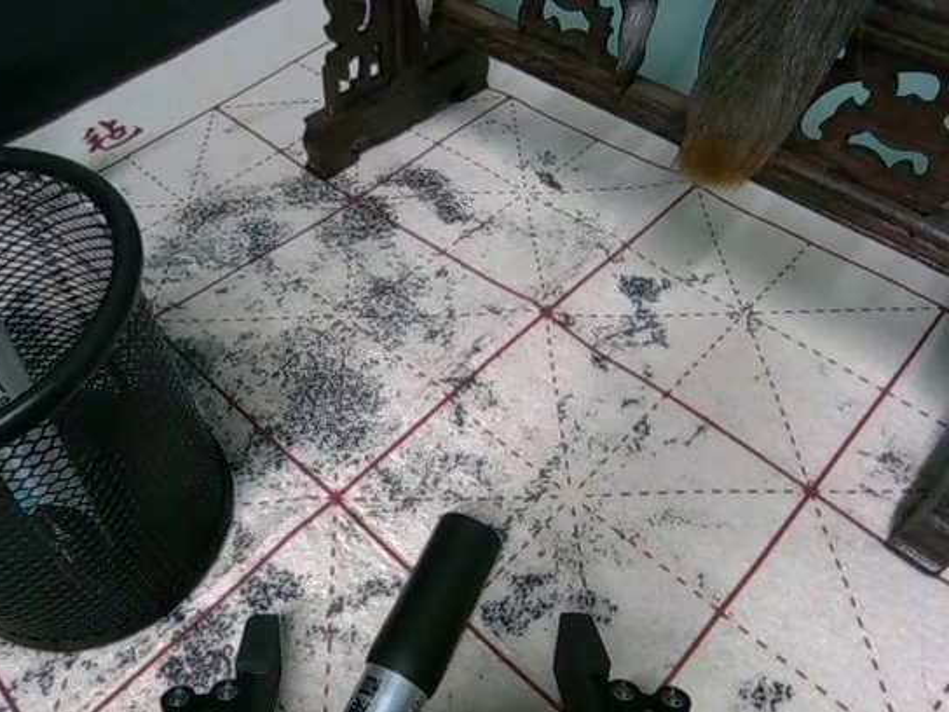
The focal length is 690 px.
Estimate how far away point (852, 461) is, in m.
0.206
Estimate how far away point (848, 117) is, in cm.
17.9
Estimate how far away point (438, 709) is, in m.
0.173
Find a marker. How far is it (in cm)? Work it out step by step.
Location: (419, 636)
Edge pixels: (374, 645), (440, 678)
Apparent span = √((440 - 374)² + (678 - 645)²) = 74 px
Real span ≈ 1.8 cm
Depth = focal length × real span / apparent span = 690 × 1.8 / 74 = 16.8 cm
